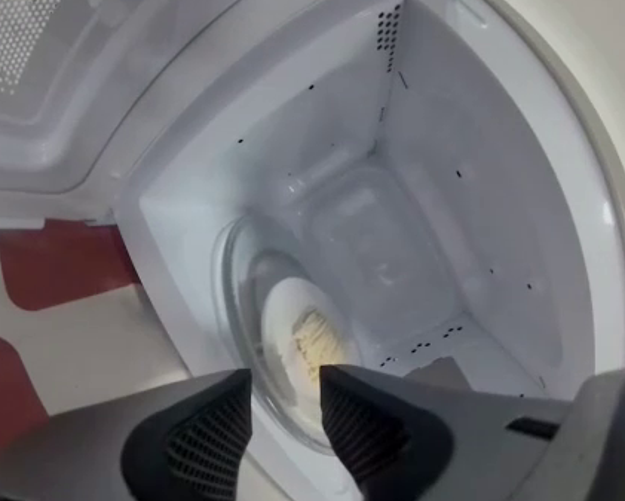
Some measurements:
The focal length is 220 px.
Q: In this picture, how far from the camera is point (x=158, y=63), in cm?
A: About 5.3 centimetres.
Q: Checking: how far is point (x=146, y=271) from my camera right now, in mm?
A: About 106 millimetres.
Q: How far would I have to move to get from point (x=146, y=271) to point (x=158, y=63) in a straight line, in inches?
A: About 4.1 inches.
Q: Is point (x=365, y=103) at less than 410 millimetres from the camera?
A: Yes.
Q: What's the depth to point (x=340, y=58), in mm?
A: About 94 millimetres.
